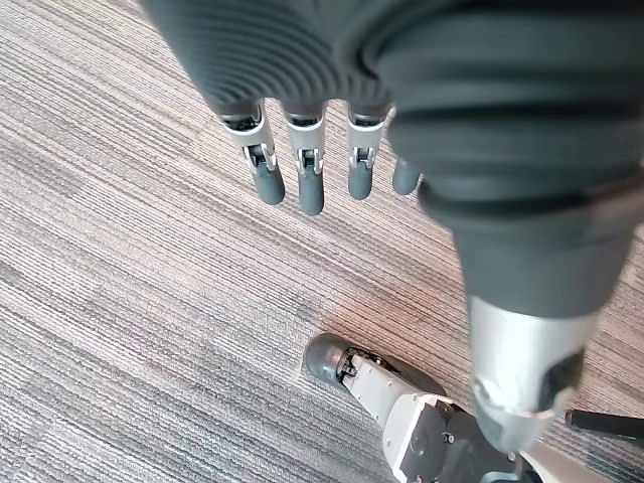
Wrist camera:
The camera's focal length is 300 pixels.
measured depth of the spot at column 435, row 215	0.06 meters
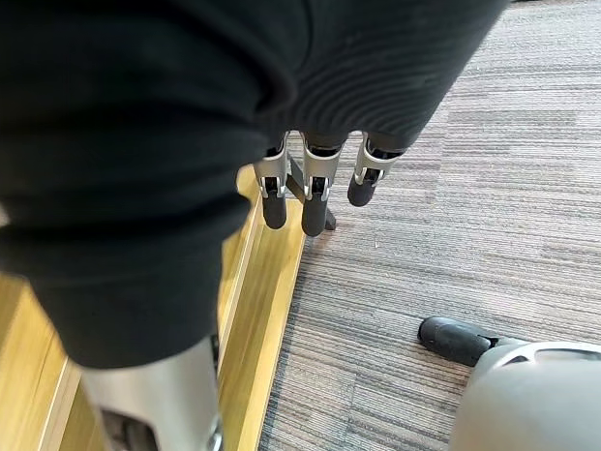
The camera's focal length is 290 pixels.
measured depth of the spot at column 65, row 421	0.19 meters
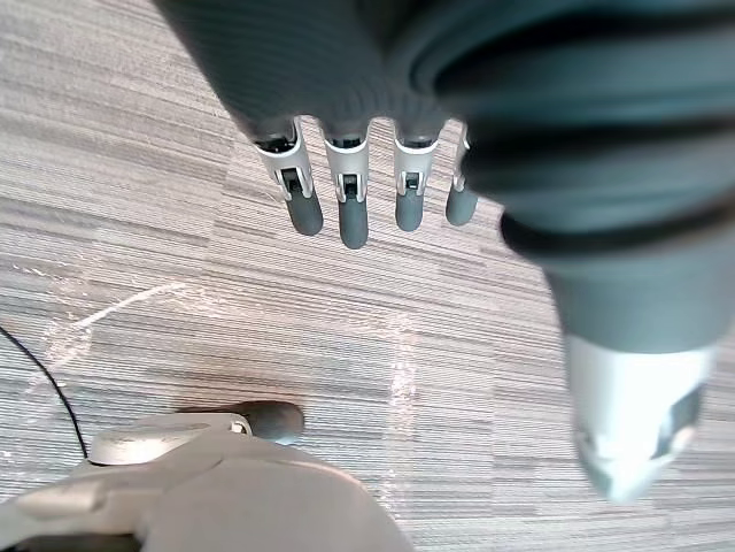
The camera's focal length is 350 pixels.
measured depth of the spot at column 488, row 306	0.69 meters
